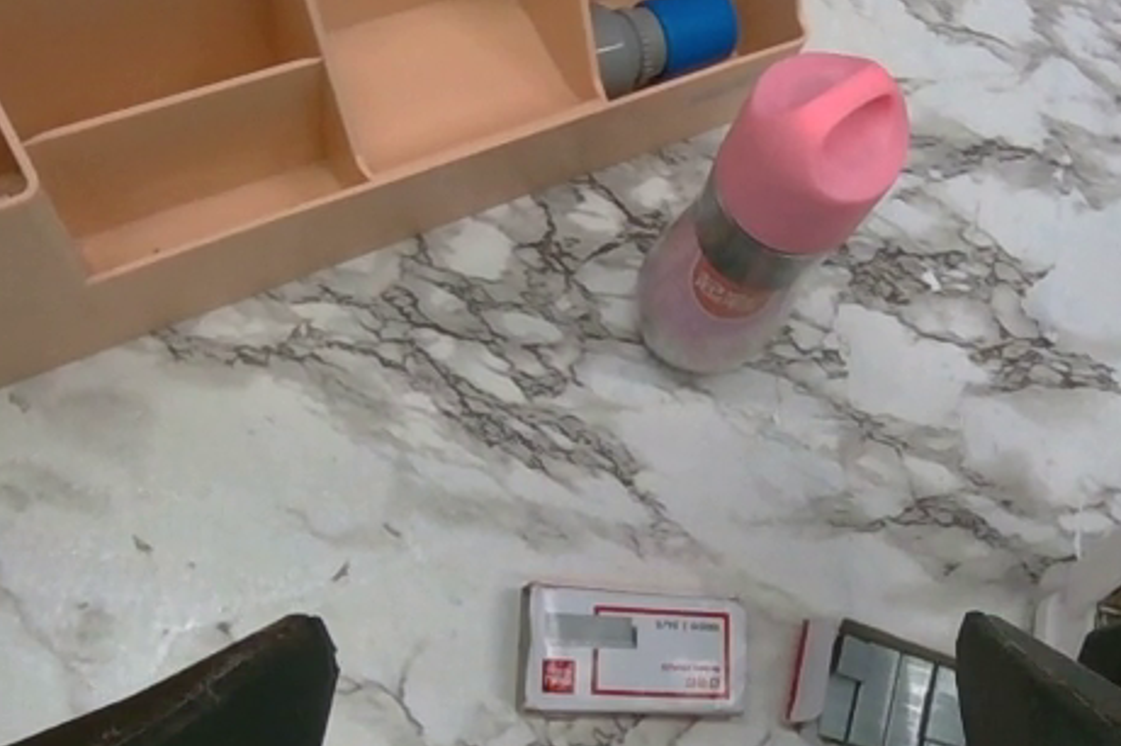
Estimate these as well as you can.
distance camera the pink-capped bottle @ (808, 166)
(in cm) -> 24.6 centimetres.
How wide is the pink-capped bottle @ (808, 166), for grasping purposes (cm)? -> 3.6 centimetres.
